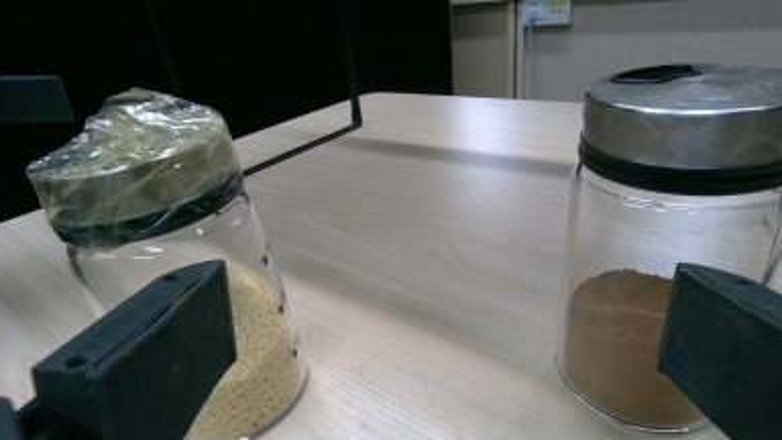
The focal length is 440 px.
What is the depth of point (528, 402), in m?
0.165
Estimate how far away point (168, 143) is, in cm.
11.9
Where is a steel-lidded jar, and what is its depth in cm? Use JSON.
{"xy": [699, 137], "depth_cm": 10.0}
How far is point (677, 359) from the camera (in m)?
0.089
